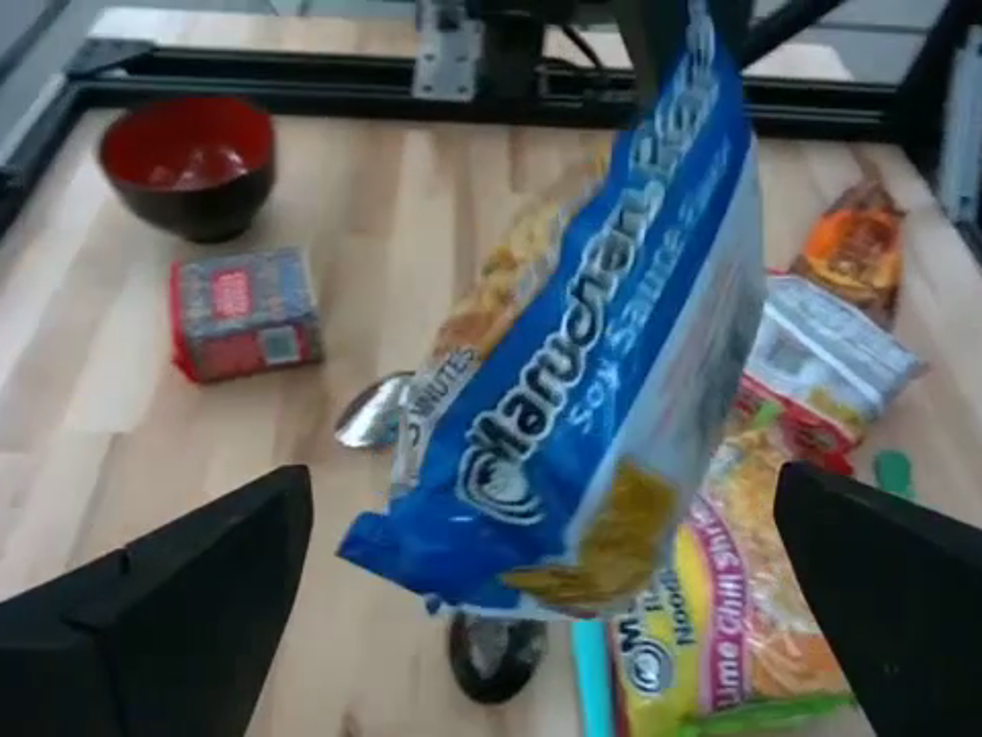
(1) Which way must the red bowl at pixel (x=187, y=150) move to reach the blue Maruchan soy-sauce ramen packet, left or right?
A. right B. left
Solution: A
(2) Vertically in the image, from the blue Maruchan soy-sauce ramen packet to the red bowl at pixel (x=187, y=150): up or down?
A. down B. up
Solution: B
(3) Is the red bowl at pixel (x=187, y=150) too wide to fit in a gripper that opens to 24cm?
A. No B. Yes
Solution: A
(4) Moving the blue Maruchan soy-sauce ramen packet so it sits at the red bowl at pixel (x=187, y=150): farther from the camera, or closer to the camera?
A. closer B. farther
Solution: B
